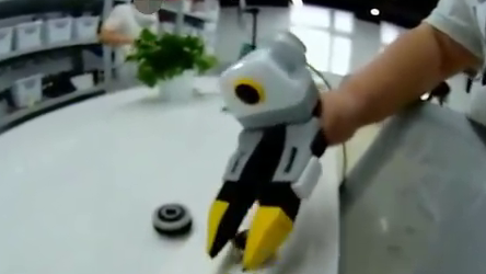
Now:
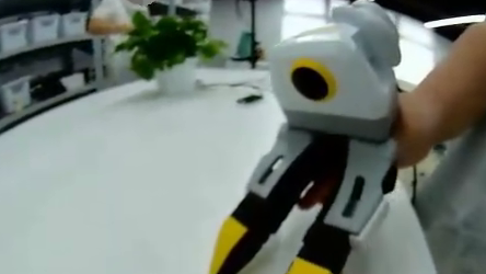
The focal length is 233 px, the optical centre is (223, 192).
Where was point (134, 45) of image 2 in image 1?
[140, 57]
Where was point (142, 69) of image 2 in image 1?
[147, 78]
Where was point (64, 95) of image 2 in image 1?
[73, 94]
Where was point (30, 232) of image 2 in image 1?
[59, 187]
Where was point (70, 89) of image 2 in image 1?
[80, 88]
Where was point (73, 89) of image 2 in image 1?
[83, 89]
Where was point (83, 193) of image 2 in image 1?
[98, 166]
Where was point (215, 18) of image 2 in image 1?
[221, 26]
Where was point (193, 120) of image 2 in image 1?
[183, 122]
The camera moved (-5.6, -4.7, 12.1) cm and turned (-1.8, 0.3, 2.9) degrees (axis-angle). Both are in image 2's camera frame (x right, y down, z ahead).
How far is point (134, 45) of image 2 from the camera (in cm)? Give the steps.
In image 1: (140, 57)
Lens distortion: too large to triangulate
Depth by eye ≈ 58.0 cm
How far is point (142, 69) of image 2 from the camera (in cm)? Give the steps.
In image 1: (147, 78)
Lens distortion: too large to triangulate
Depth by eye ≈ 64.6 cm
